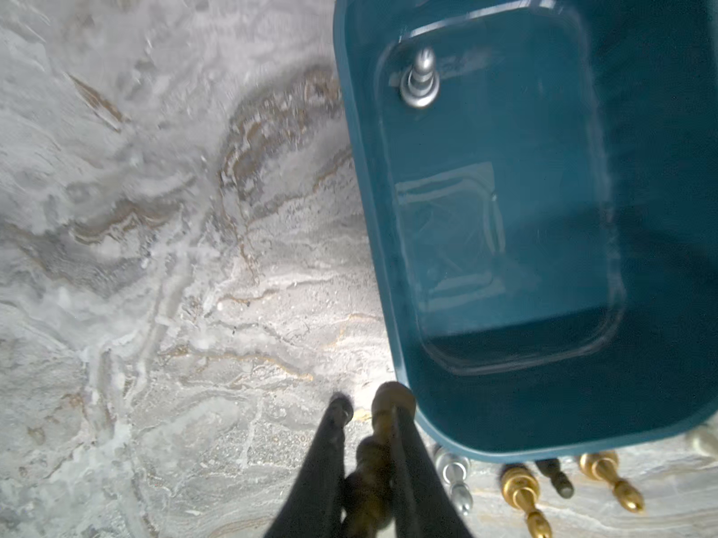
The surface at [351, 42] is at a depth of 14 centimeters.
Depth comparison of the surface at [26, 444] and the surface at [162, 103]: the farther is the surface at [26, 444].
The surface at [285, 472] and the surface at [540, 269] sit about 23 centimeters from each other.
From the viewpoint of this photo, the surface at [540, 269] is 19 centimeters away.
The surface at [285, 472] appears at a camera distance of 23 centimeters.
The depth of the surface at [348, 203] is 21 centimeters.
The surface at [623, 16] has a depth from the camera of 15 centimeters.
The segment joining the surface at [26, 444] and the surface at [162, 103] has a length of 27 centimeters.
